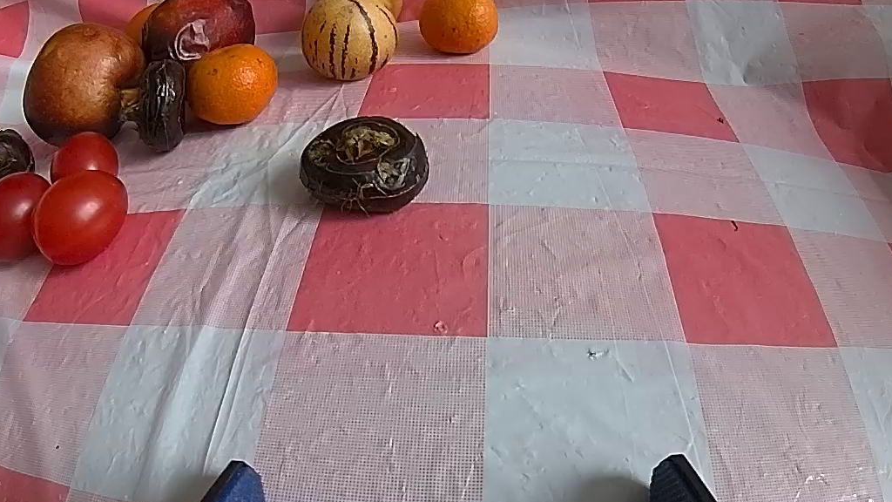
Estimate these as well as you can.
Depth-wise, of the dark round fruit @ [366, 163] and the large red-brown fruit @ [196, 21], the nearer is the dark round fruit.
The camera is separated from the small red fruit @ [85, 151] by 0.172 meters.
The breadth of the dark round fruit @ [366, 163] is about 0.042 meters.
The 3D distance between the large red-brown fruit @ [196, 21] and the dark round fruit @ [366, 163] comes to 0.146 meters.
